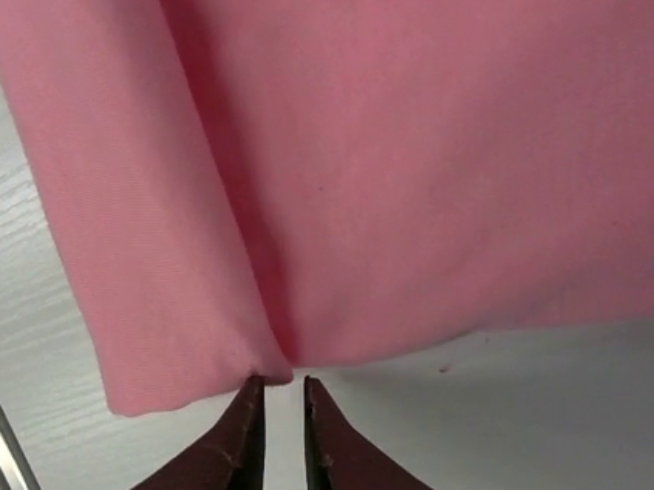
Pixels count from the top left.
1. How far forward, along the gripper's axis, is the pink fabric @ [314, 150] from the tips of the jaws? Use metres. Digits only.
0.041
